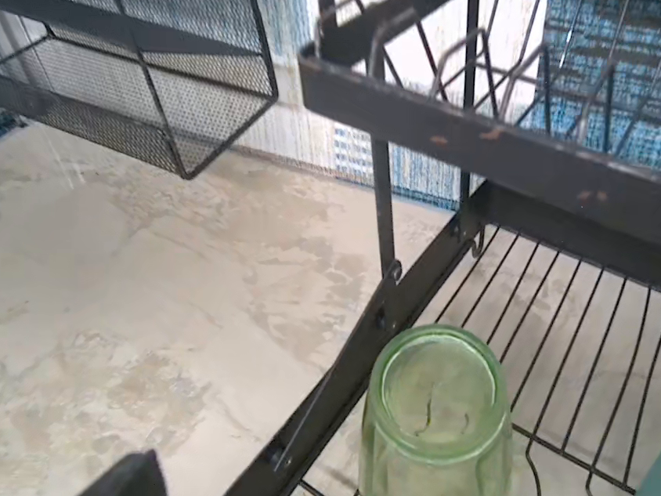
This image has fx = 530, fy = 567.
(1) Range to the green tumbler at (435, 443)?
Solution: about 23.1 cm
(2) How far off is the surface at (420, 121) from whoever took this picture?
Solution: about 14.9 cm
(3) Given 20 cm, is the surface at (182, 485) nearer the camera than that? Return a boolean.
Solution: false
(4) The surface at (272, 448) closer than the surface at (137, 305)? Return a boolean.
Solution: true
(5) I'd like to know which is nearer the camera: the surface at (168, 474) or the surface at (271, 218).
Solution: the surface at (168, 474)
